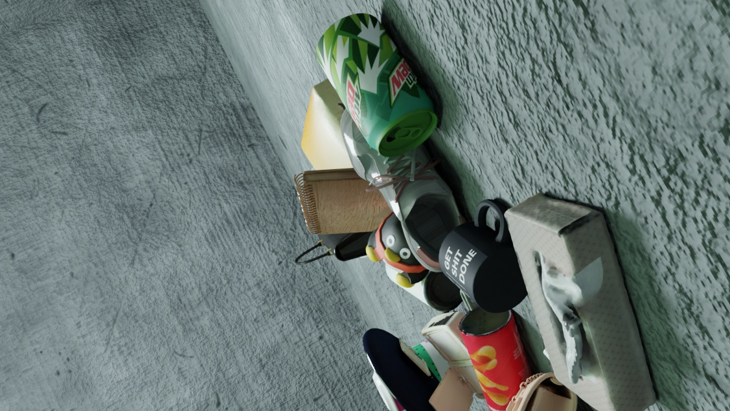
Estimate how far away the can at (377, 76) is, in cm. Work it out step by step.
Edge pixels: (334, 22), (416, 147)
True size across the view ~ 16.4 cm
Size in the image = sqrt((416 - 334)**2 + (147 - 22)**2) = 149 px
Focal length ~ 590 px
Depth = focal length * true size / size in the image = 590 * 16.4 / 149 = 64.9 cm
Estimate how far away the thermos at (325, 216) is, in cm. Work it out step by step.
Edge pixels: (338, 169), (338, 235)
True size across the view ~ 13.6 cm
Size in the image = 235 - 169 = 66 px
Depth = focal length * true size / size in the image = 590 * 13.6 / 66 = 121.6 cm
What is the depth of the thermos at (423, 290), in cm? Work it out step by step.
Edge pixels: (385, 263), (455, 308)
True size across the view ~ 13.2 cm
Size in the image = sqrt((455 - 385)**2 + (308 - 263)**2) = 83 px
Depth = focal length * true size / size in the image = 590 * 13.2 / 83 = 93.8 cm
